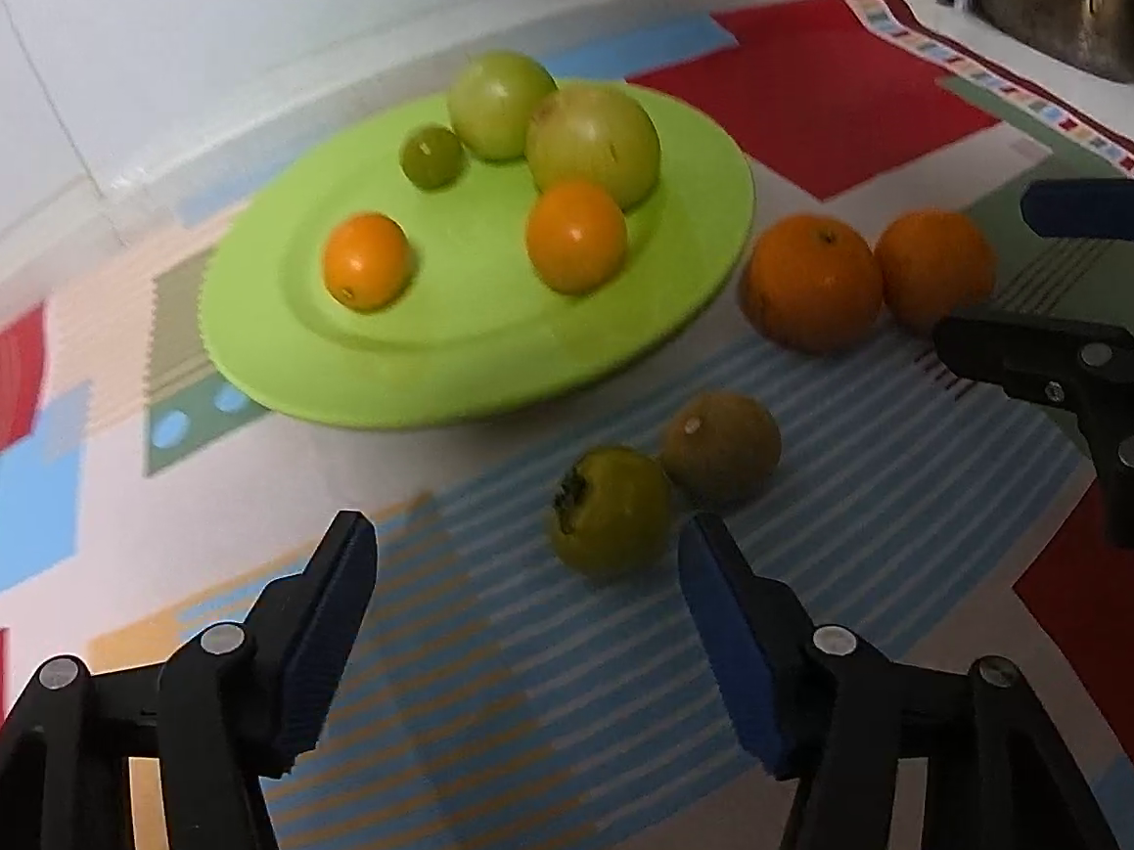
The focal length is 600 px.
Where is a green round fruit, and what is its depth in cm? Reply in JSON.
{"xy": [491, 104], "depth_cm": 23.6}
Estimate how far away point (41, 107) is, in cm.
22.1
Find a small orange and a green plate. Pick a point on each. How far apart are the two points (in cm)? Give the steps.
Small orange: pixel (578, 241), depth ≈ 17.7 cm
Green plate: pixel (475, 337), depth ≈ 18.6 cm
Offset in the image plane ≈ 4.3 cm
Depth offset = 18.6 − 17.7 = 0.9 cm
Total distance = √(offset in the image plane² + depth offset²) = √(4.3² + 0.9²) = 4.4 cm
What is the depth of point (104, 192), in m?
0.270
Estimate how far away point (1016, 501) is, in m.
0.118
